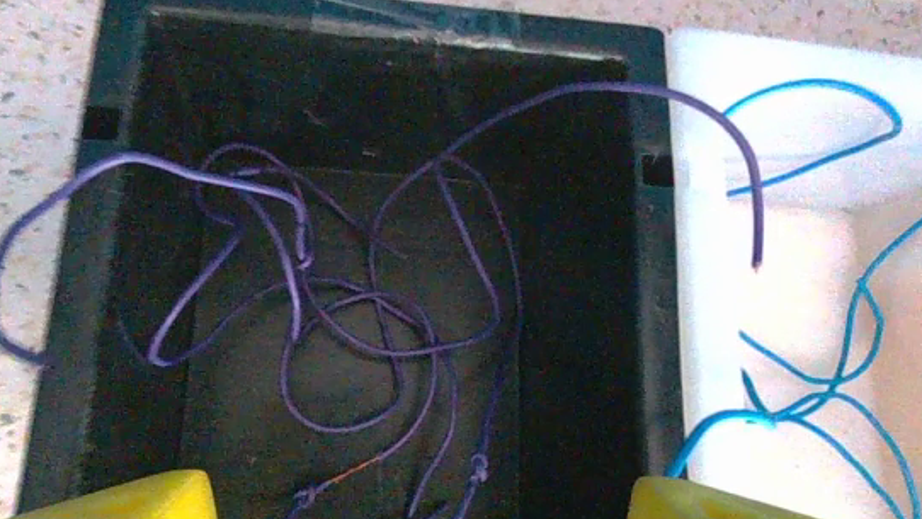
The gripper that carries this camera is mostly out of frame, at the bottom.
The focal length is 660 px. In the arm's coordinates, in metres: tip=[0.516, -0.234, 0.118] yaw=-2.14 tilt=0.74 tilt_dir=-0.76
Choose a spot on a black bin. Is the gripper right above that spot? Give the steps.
Black bin: at (351, 85)
Spot straight below the gripper: (361, 472)
Offset right in the image ≈ -0.008 m
Offset up in the image ≈ 0.091 m
Image right, in the arm's axes = (cos(yaw), sin(yaw)) = (cos(-2.14), sin(-2.14)) = (-0.539, -0.842)
Image up, in the arm's axes = (-sin(yaw), cos(yaw)) = (0.842, -0.539)
Move = offset right × image right + offset up × image up = -0.008 × (-0.539, -0.842) + 0.091 × (0.842, -0.539) = (0.081, -0.042) m
Goal = tip + move = (0.516, -0.234) + (0.081, -0.042) = (0.597, -0.276) m
Distance to move = √(0.081² + (-0.042)²) = 0.091 m
Lined up (within 0.02 m)? 0.091 ≥ 0.02, so no
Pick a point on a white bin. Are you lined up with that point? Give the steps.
White bin: at (830, 218)
Spot straight below the gripper: (361, 472)
Offset right in the image ≈ 0.159 m
Offset up in the image ≈ 0.083 m
Image right, in the arm's axes = (cos(yaw), sin(yaw)) = (cos(-2.14), sin(-2.14)) = (-0.539, -0.842)
Image up, in the arm's axes = (-sin(yaw), cos(yaw)) = (0.842, -0.539)
Move = offset right × image right + offset up × image up = 0.159 × (-0.539, -0.842) + 0.083 × (0.842, -0.539) = (-0.016, -0.179) m
Goal = tip + move = (0.516, -0.234) + (-0.016, -0.179) = (0.500, -0.413) m
Distance to move = √((-0.016)² + (-0.179)²) = 0.180 m
Lined up (within 0.02 m)? 0.180 ≥ 0.02, so no
